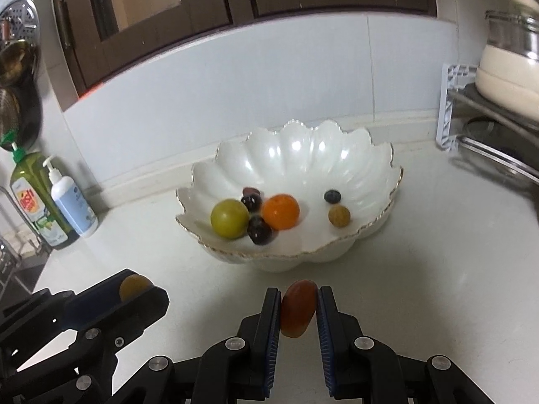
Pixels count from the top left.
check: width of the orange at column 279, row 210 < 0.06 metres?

Yep.

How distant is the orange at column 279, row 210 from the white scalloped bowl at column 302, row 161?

My estimate is 0.142 metres.

